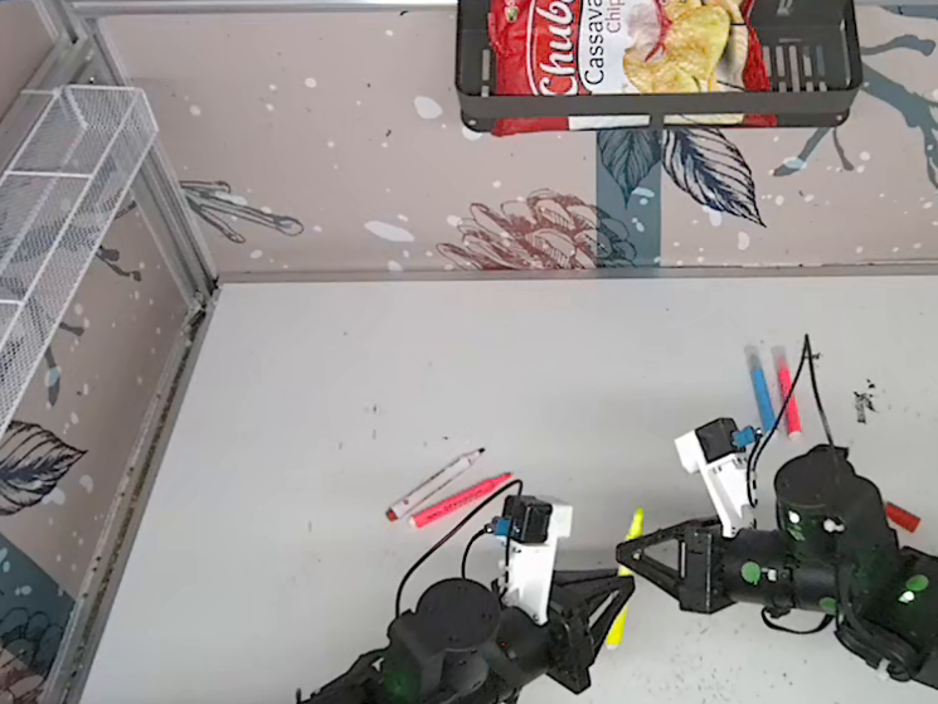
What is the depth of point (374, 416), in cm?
109.7
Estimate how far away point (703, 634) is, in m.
0.911
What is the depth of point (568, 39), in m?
0.898
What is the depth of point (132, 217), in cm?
113.4
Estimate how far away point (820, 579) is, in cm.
64.5
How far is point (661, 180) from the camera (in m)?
1.182
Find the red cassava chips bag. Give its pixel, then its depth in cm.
(570, 18), 89.1 cm
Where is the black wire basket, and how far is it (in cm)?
(813, 42), 96.1 cm
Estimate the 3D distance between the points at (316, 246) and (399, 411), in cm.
29.9
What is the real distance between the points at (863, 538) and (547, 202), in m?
0.711
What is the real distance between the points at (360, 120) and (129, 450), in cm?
48.9
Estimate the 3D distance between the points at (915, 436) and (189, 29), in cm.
94.3
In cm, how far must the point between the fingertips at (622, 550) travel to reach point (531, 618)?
11.3
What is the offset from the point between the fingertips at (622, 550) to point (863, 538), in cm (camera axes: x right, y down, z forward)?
15.6, -4.4, -16.3
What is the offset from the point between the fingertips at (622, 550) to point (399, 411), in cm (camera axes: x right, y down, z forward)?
-25.5, -9.8, 31.5
